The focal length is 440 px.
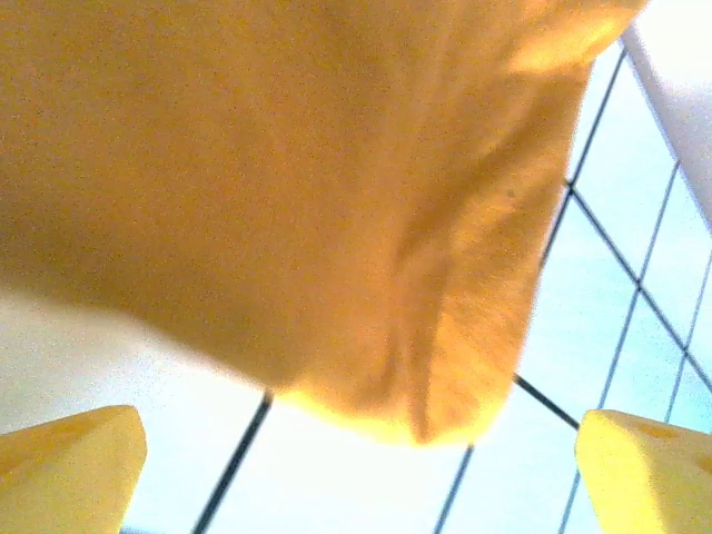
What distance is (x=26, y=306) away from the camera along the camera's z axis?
98 millimetres

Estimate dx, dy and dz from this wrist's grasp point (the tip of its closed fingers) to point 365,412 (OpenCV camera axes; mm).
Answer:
(2, 3, 20)

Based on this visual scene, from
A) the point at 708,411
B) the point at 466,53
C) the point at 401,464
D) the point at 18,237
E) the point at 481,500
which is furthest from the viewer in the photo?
the point at 708,411

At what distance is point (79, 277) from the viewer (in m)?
0.10

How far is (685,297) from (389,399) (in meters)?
0.31

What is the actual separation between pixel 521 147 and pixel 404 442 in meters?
0.10

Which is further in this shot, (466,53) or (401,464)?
(401,464)

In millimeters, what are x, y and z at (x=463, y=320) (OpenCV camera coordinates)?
(32, 15, 129)

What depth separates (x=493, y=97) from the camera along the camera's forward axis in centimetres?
14.4

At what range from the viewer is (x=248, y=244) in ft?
0.37

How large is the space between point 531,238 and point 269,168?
83 mm

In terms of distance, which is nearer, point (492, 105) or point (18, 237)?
point (18, 237)

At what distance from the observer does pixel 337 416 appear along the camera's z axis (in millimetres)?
112

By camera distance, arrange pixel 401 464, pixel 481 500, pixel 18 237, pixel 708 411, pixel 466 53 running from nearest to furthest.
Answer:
1. pixel 18 237
2. pixel 466 53
3. pixel 401 464
4. pixel 481 500
5. pixel 708 411

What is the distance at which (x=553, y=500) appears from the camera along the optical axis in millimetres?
231

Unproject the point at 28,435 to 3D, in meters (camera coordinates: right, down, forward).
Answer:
(-0.057, 0.029, 0.076)

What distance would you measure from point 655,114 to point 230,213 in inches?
11.59

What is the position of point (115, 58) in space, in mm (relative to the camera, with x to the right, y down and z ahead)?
(-56, -50, 102)

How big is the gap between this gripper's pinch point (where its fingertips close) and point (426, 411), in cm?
3.7

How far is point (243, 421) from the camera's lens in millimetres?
129

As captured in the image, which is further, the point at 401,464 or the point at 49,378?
the point at 401,464

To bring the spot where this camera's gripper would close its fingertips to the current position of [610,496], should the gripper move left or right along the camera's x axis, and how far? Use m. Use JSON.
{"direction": "right", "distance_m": 0.048}

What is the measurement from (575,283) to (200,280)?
199mm

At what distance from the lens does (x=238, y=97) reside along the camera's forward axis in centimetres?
11.1

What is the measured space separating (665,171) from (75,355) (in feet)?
1.13

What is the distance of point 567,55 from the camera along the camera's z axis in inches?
6.25

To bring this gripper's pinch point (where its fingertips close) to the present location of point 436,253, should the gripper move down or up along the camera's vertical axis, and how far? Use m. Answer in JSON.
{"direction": "up", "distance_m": 0.039}
